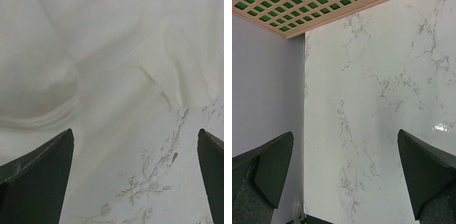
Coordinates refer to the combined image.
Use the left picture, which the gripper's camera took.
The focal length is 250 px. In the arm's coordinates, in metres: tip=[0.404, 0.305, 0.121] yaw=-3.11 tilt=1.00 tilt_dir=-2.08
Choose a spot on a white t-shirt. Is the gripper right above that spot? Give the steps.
White t-shirt: pixel (61, 43)
Going straight down, the gripper lands at: (69, 120)
Gap right in the picture: about -0.006 m
Gap up in the picture: about 0.066 m
Picture right, in the arm's axes = (cos(yaw), sin(yaw)) = (cos(-3.11), sin(-3.11)) = (-1.000, -0.032)
Picture up, in the arm's axes = (-sin(yaw), cos(yaw)) = (0.032, -1.000)
Move = gap right * picture right + gap up * picture up = -0.006 * (-1.000, -0.032) + 0.066 * (0.032, -1.000) = (0.008, -0.066) m
New position = tip + move = (0.404, 0.305) + (0.008, -0.066) = (0.412, 0.239) m
Distance to move = sqrt(0.008^2 + (-0.066)^2) = 0.066 m
Lined up (within 0.02 m)? 0.066 >= 0.02, so no
